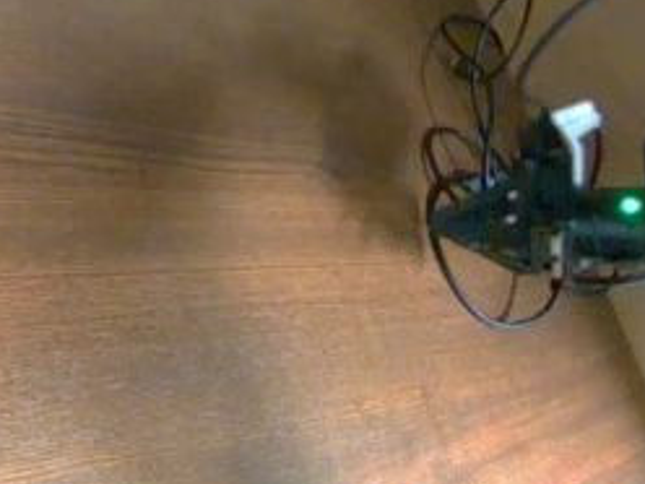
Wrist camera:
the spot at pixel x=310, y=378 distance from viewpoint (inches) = 22.6
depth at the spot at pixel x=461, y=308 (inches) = 29.9
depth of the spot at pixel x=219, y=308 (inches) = 21.0
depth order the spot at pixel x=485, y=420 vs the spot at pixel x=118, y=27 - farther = spot at pixel x=485, y=420
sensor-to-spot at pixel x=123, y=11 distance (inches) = 22.6
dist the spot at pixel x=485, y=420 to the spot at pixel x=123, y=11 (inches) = 16.8
